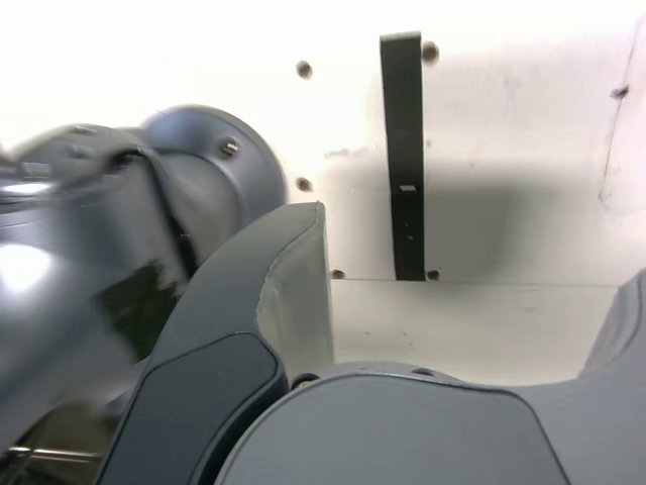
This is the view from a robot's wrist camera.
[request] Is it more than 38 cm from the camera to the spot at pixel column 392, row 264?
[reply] No.
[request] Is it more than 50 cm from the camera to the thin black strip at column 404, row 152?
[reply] No.
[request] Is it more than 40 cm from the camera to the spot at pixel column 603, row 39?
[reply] No.
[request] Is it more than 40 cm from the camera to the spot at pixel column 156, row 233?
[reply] No.
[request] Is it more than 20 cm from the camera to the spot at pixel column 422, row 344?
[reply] Yes.
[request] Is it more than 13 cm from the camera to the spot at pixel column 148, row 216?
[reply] Yes.
